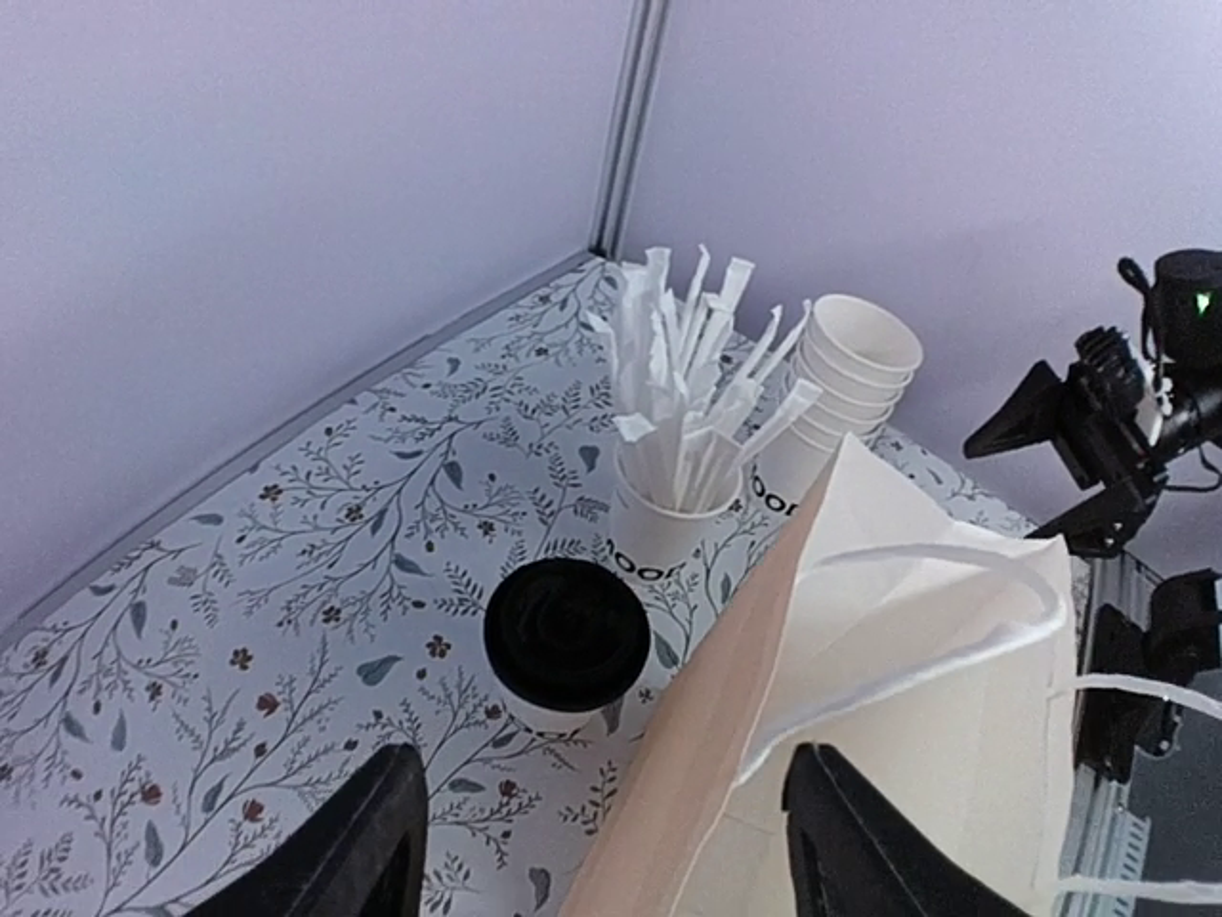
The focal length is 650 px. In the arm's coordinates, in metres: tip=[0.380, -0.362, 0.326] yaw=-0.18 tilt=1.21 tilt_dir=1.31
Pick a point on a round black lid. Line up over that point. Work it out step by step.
Round black lid: at (566, 625)
Spot straight below the gripper: (509, 897)
Offset right in the picture ≈ 0.016 m
Offset up in the picture ≈ 0.131 m
Picture right, in the arm's axes = (cos(yaw), sin(yaw)) = (cos(-0.18), sin(-0.18)) = (0.984, -0.179)
Picture up, in the arm's axes = (-sin(yaw), cos(yaw)) = (0.179, 0.984)
Move = offset right × picture right + offset up × picture up = 0.016 × (0.984, -0.179) + 0.131 × (0.179, 0.984) = (0.039, 0.126) m
Target = tip + move = (0.380, -0.362) + (0.039, 0.126) = (0.419, -0.236) m
Distance to move = √(0.039² + 0.126²) = 0.132 m
Already lined up (within 0.02 m)? 0.132 ≥ 0.02, so no
